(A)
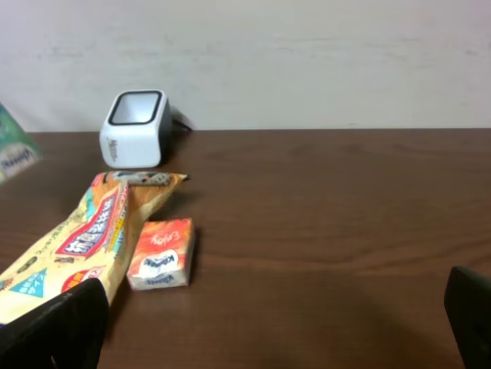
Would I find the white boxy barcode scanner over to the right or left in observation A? Left
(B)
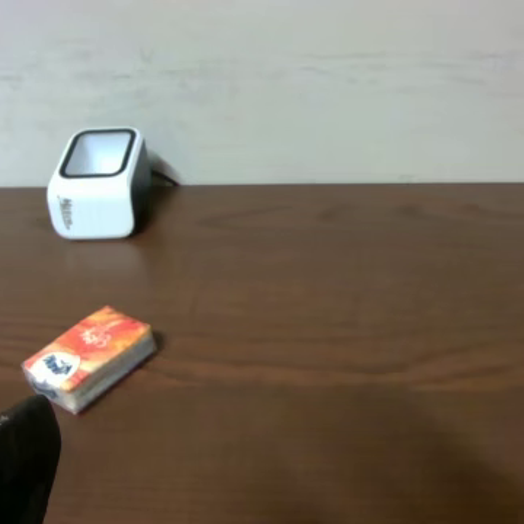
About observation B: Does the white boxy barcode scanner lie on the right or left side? Left
